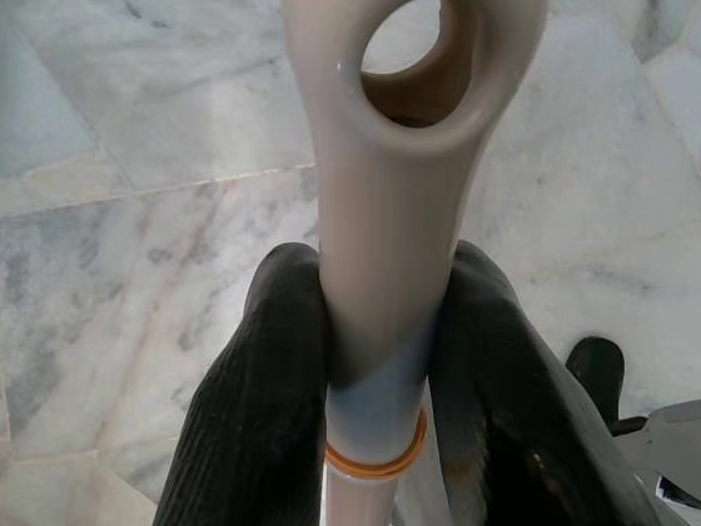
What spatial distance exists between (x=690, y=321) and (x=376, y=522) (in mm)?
694

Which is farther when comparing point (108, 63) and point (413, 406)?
point (108, 63)

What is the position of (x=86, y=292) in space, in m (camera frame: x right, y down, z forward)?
(-0.353, 0.039, 0.677)

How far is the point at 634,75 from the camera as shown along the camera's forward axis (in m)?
0.688

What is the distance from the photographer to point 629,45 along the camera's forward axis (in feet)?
2.265

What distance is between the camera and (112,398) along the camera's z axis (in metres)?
0.675

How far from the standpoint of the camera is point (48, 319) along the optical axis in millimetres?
676

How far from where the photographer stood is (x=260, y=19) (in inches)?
27.22

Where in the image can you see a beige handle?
[403,137]

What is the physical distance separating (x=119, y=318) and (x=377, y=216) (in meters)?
0.691

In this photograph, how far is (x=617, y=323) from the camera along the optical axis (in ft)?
2.195

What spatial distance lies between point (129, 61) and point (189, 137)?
137mm

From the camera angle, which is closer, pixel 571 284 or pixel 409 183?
pixel 409 183

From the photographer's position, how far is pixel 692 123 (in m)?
0.688

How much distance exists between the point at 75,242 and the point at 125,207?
8.2cm

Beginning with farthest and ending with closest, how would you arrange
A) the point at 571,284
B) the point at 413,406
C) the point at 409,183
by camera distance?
the point at 571,284 → the point at 413,406 → the point at 409,183

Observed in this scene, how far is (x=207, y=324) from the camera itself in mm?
677

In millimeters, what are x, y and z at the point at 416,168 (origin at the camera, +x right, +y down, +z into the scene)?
(8, -11, 61)
